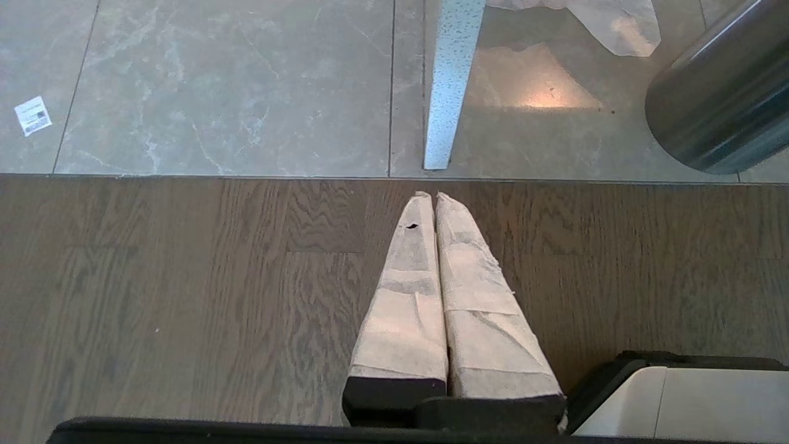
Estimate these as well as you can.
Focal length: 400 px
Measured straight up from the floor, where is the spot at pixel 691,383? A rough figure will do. 259 mm.
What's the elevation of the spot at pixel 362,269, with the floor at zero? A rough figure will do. 0 mm.
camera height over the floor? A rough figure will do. 673 mm.
